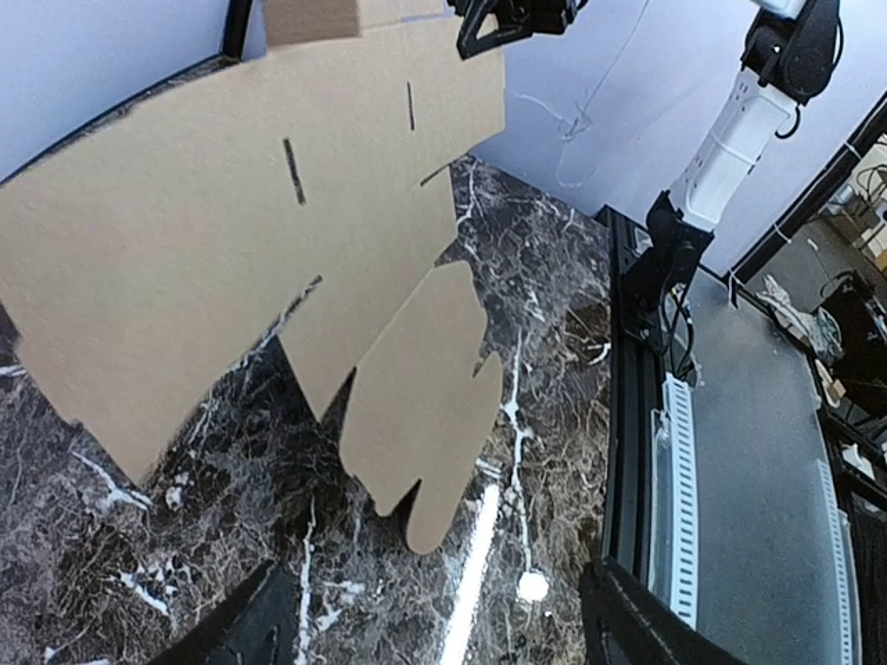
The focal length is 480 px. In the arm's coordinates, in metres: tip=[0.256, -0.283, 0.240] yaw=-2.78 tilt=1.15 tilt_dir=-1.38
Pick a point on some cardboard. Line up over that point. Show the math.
Cardboard: pixel (161, 238)
Going straight down, the gripper lands at: (314, 635)
Offset right in the picture ≈ -0.092 m
Offset up in the picture ≈ 0.093 m
Picture right, in the arm's axes = (cos(yaw), sin(yaw)) = (cos(-2.78), sin(-2.78)) = (-0.935, -0.354)
Picture up, in the arm's axes = (-sin(yaw), cos(yaw)) = (0.354, -0.935)
Move = offset right × picture right + offset up × picture up = -0.092 × (-0.935, -0.354) + 0.093 × (0.354, -0.935) = (0.119, -0.054) m
Target = tip + move = (0.256, -0.283) + (0.119, -0.054) = (0.375, -0.337) m
Distance to move = √(0.119² + (-0.054)²) = 0.131 m
Lined up before the move (within 0.02 m)? 0.131 ≥ 0.02, so no
